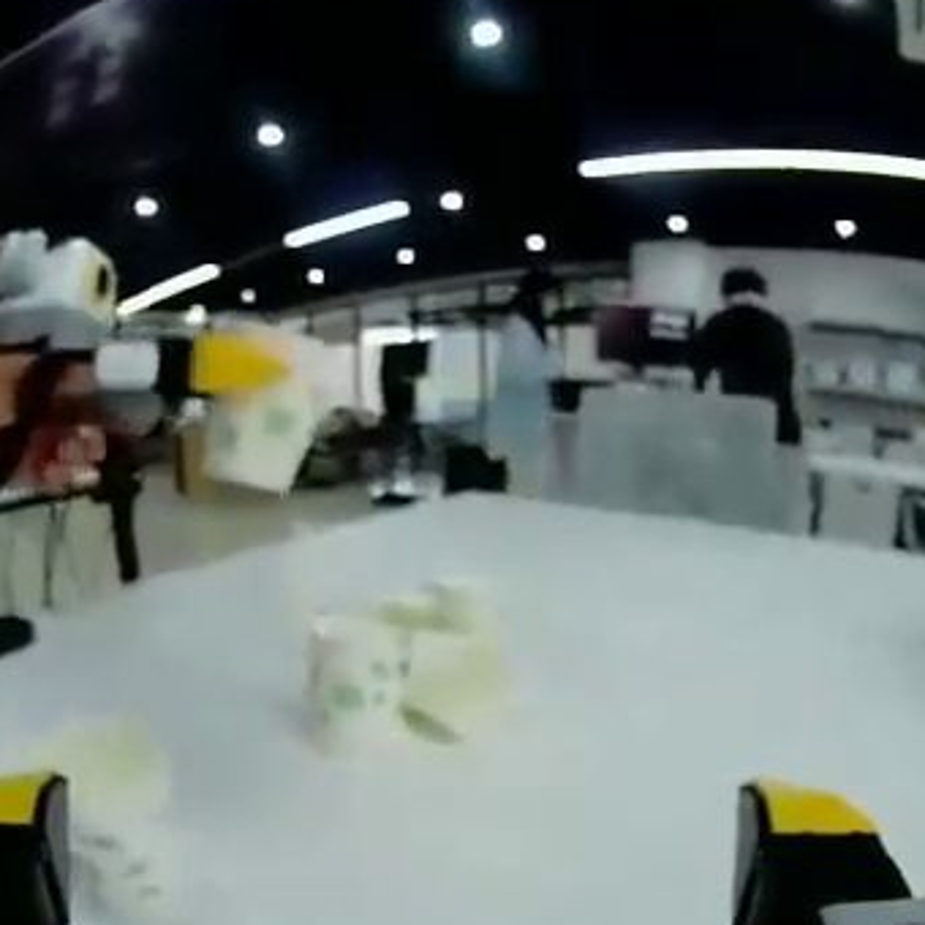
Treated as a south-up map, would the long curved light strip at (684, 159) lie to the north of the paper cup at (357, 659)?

no

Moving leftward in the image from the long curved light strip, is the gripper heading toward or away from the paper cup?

toward

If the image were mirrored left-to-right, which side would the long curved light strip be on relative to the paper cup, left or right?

left

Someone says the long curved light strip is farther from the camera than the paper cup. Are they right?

yes

